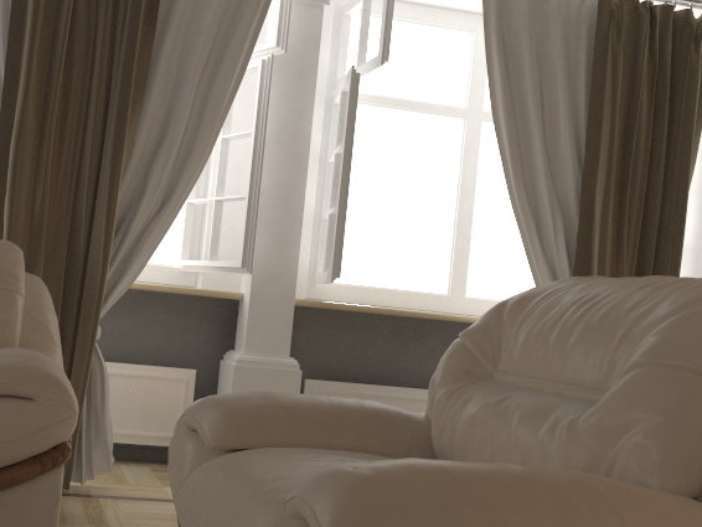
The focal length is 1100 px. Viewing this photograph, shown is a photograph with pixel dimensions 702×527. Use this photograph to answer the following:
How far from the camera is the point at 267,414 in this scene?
2360 mm

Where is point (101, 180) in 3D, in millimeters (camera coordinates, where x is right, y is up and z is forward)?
(-941, 314, 4084)

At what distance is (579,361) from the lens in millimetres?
2075

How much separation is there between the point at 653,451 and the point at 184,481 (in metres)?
1.03

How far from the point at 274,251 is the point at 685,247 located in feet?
6.16

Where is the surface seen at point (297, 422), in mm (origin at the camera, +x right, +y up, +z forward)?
(-117, -342, 2364)

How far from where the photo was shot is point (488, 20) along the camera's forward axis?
464 cm

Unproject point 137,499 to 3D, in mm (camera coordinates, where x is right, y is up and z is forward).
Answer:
(-788, -869, 3995)

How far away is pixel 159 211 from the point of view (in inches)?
168

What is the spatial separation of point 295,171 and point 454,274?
114cm

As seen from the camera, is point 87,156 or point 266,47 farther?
point 266,47

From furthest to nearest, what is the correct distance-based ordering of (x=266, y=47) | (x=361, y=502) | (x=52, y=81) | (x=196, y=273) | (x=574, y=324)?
(x=196, y=273), (x=266, y=47), (x=52, y=81), (x=574, y=324), (x=361, y=502)

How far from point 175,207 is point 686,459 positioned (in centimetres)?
285

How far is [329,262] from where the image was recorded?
16.2 feet

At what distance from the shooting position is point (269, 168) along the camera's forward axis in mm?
4719

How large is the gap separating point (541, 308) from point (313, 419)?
0.54 metres

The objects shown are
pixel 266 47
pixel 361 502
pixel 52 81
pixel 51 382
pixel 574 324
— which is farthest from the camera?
pixel 266 47

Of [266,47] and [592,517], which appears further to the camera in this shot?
[266,47]

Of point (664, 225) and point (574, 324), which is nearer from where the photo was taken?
point (574, 324)

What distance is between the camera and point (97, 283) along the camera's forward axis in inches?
158

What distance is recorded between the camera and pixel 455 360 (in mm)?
2468

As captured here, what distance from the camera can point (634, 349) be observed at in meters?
1.95

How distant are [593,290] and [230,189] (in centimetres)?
298
